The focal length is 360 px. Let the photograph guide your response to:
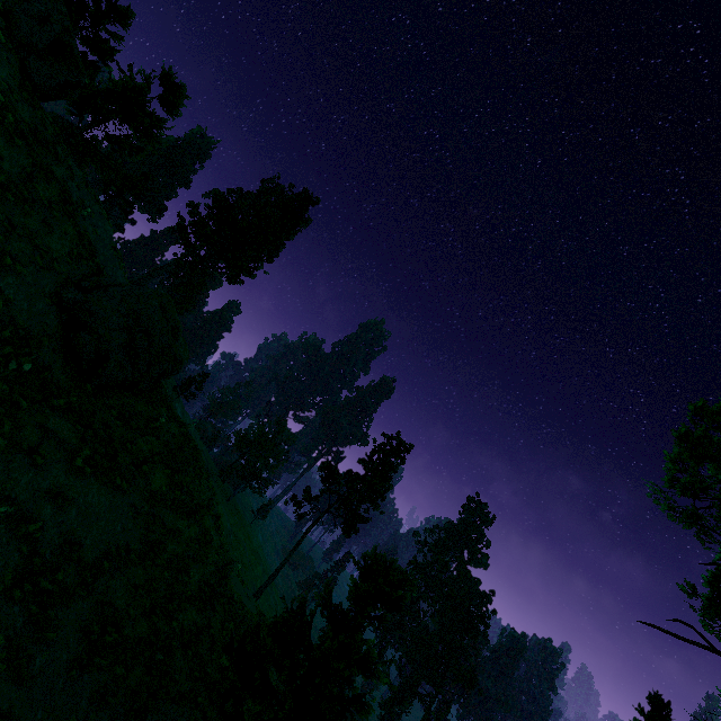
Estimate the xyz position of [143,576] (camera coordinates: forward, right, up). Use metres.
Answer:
(11.89, -7.15, -7.12)

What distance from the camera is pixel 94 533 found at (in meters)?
10.3

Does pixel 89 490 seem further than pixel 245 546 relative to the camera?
No

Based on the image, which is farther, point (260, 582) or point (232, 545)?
point (260, 582)

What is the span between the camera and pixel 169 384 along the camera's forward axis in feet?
121

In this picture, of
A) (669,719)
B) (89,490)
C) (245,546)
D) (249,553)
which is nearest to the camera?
(89,490)

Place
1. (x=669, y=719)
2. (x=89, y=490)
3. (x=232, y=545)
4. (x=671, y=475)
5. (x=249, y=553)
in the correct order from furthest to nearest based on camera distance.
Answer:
(x=249, y=553)
(x=232, y=545)
(x=669, y=719)
(x=671, y=475)
(x=89, y=490)

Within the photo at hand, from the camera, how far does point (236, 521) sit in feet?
155

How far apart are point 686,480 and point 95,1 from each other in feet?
114

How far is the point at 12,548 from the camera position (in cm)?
804

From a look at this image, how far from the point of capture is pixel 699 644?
14320 millimetres

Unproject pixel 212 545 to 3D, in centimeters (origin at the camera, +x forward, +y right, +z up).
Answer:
(1600, -657, -823)

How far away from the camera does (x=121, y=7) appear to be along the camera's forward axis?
629 inches

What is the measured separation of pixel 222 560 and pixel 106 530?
748cm

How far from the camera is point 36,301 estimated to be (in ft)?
35.2

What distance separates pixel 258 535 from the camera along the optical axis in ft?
247

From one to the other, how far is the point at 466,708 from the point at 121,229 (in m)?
122

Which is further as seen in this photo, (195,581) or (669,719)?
(669,719)

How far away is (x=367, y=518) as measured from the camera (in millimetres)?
41312

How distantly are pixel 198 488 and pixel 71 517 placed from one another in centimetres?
710

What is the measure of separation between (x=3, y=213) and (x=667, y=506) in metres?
29.6

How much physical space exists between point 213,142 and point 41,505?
87.9 m

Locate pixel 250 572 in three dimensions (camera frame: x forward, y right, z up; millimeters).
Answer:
(42188, -12854, -24851)
